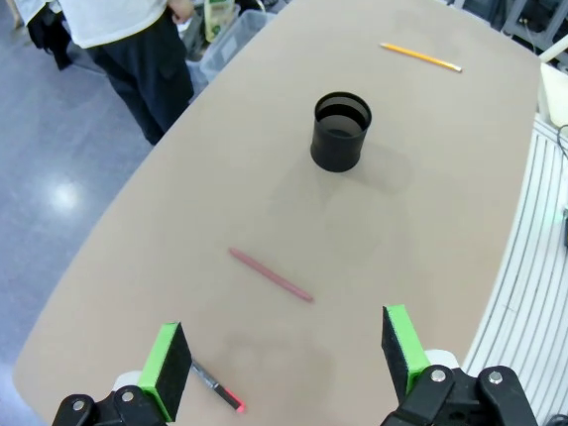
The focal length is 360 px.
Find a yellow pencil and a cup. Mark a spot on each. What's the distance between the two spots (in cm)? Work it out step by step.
Yellow pencil: at (384, 45), depth ≈ 66.4 cm
Cup: at (342, 114), depth ≈ 53.3 cm
Gap in the image plane ≈ 23.7 cm
Depth gap = 66.4 - 53.3 = 13.1 cm
Straight-line distance = sqrt(gap in the image plane^2 + depth gap^2) = sqrt(23.7^2 + 13.1^2) = 27.1 cm
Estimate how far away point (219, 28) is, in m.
1.777
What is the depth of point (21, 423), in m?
1.243
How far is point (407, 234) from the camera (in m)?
0.528
